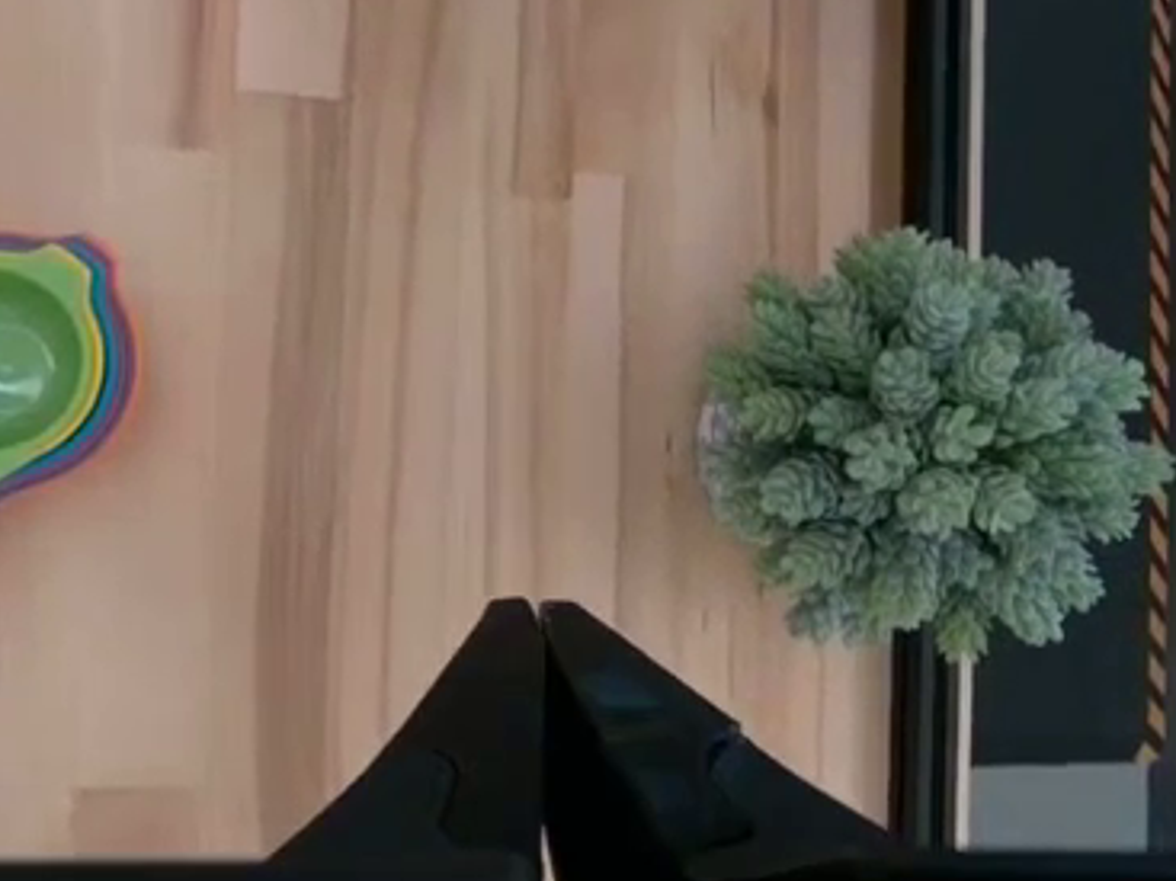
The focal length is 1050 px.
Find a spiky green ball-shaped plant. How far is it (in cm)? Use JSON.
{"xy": [927, 440], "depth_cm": 32.3}
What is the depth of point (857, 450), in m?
0.315
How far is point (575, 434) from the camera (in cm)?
43.0
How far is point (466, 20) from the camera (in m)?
0.425
